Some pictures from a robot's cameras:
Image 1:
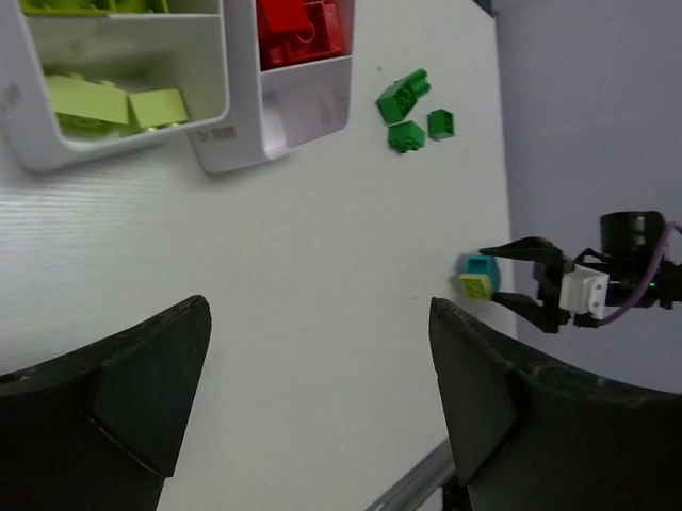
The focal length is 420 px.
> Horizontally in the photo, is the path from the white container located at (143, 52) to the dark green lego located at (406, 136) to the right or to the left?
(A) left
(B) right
B
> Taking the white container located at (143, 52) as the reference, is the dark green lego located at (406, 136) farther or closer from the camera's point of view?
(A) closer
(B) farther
B
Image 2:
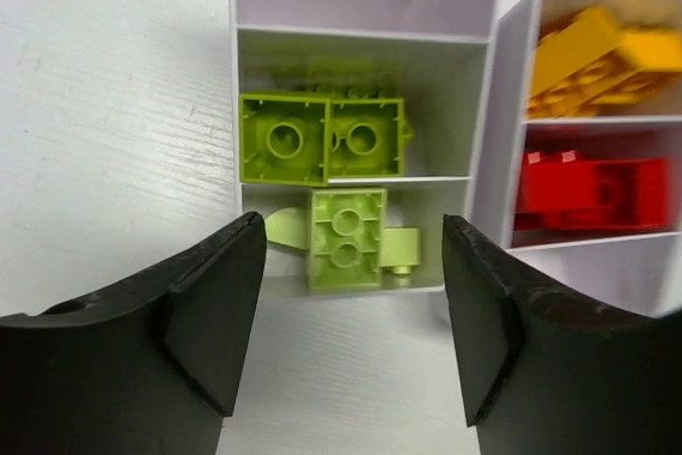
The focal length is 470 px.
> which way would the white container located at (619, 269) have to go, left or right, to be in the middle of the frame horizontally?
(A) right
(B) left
B
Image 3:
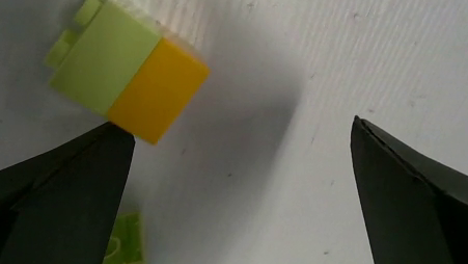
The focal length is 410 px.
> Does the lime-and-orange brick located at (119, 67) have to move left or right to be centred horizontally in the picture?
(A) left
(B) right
B
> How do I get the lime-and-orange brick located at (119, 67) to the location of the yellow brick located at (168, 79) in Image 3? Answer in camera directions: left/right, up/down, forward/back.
1.4 centimetres to the right, 0.4 centimetres down, 0.5 centimetres forward
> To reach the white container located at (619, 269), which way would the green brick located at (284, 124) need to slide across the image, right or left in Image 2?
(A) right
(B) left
A
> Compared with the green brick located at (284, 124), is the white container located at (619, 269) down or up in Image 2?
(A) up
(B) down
B
